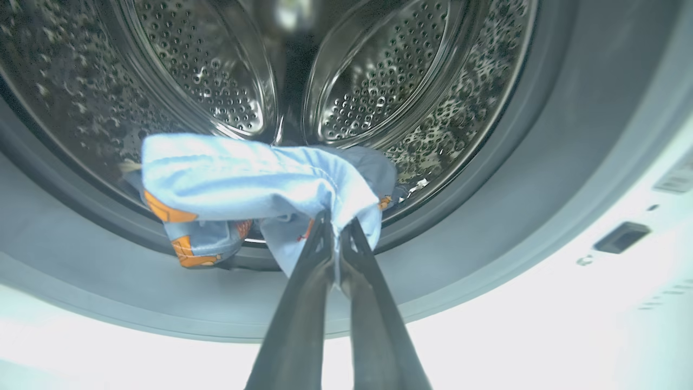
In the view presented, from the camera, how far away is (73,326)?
17.8cm

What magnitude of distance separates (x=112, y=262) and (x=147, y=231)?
0.037 m

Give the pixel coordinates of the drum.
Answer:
(379, 81)

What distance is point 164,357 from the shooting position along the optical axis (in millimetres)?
213

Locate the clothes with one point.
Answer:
(233, 173)

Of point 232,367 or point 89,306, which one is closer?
point 89,306

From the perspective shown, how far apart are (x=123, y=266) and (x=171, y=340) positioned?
0.233ft

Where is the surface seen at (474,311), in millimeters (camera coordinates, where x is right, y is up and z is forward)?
(88, -84, 179)

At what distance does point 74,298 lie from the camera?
6.95 inches

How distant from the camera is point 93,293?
7.35 inches

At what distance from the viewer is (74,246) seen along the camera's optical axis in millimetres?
189

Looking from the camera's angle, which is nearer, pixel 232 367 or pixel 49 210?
pixel 49 210

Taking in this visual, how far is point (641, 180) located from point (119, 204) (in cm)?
34.4

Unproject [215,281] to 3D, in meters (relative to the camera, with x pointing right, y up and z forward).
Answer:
(-0.118, -0.085, 0.240)

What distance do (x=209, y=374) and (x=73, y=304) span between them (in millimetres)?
127

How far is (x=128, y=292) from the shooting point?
202mm

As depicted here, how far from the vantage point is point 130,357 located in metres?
0.208

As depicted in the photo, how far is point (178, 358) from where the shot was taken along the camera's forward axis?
0.708ft
